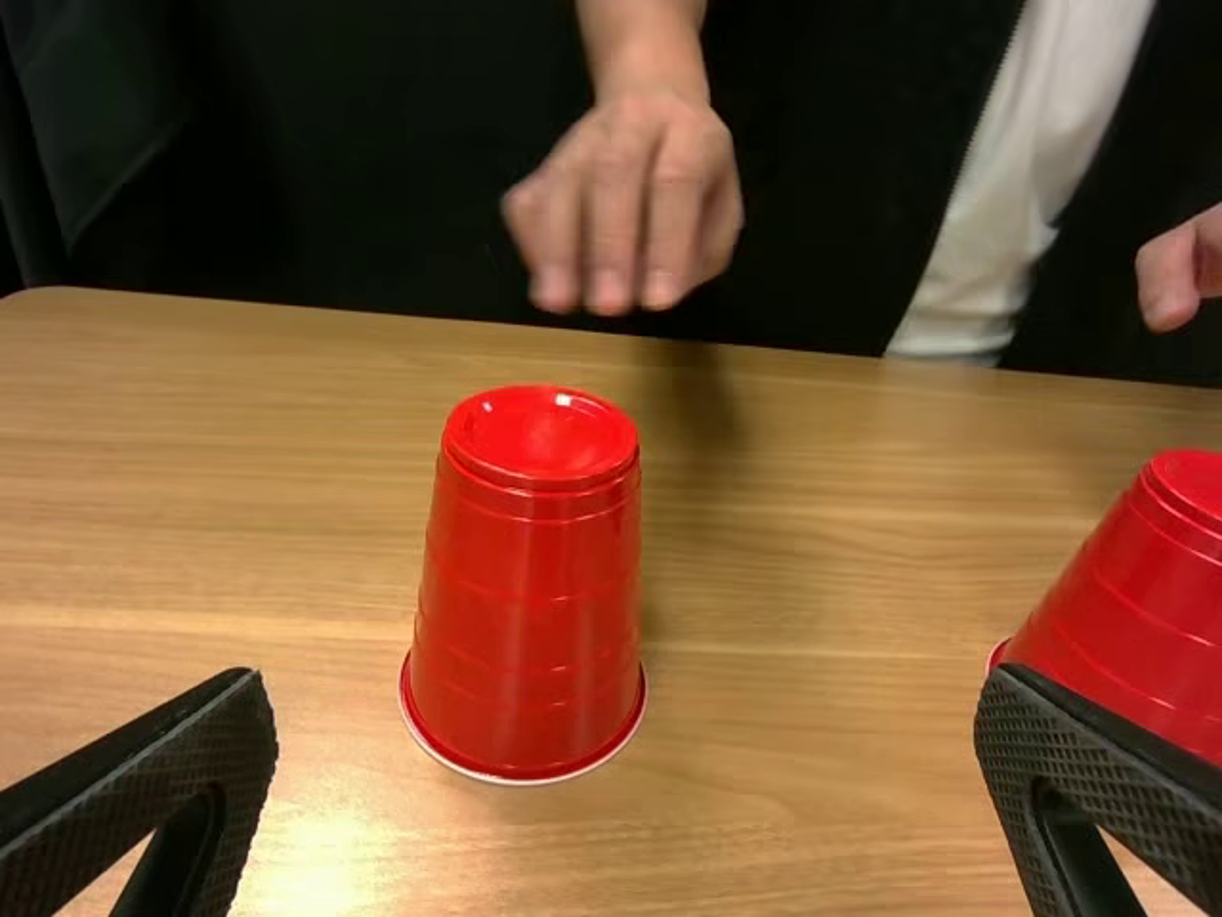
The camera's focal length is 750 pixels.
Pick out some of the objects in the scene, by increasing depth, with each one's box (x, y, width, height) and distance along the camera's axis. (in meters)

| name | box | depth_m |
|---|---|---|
| red plastic cup | [401, 386, 244, 397] | 0.236 |
| red plastic cup | [991, 451, 231, 315] | 0.253 |

